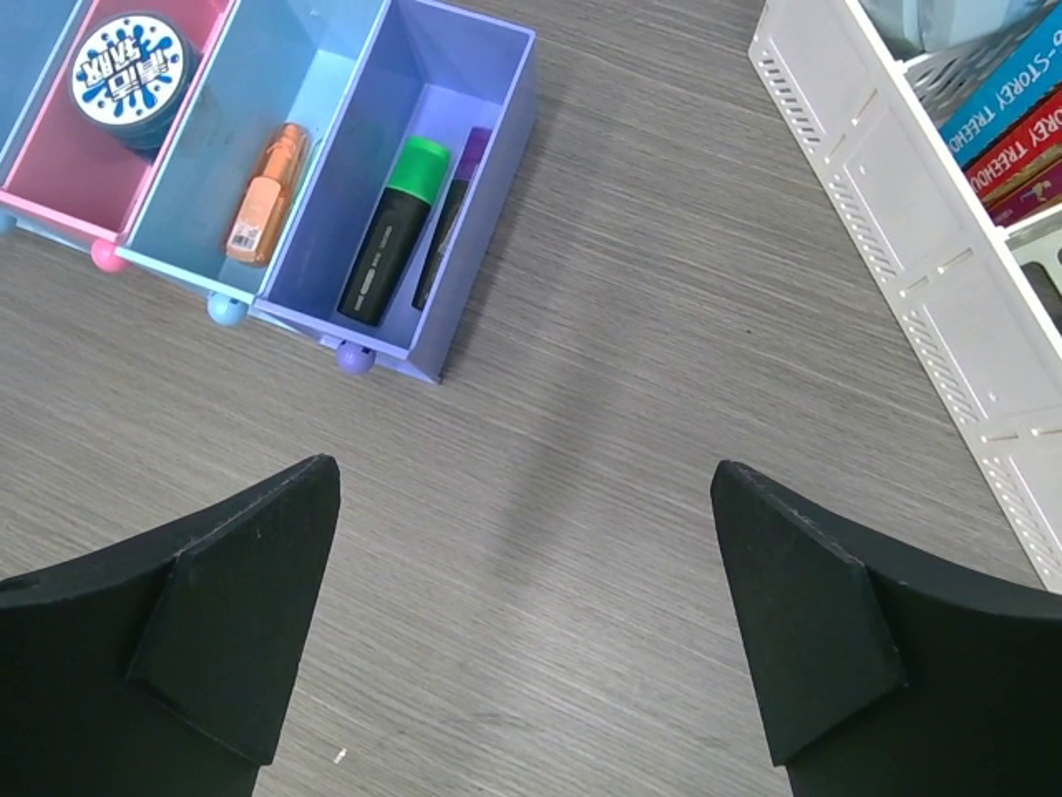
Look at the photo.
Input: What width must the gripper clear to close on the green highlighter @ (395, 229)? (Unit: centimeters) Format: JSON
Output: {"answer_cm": 2.5}
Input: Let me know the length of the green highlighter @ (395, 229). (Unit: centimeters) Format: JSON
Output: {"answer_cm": 10.6}
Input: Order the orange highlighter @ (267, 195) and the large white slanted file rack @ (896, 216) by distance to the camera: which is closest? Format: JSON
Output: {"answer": "large white slanted file rack"}
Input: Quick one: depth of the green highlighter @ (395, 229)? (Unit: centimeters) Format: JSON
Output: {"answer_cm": 34.6}
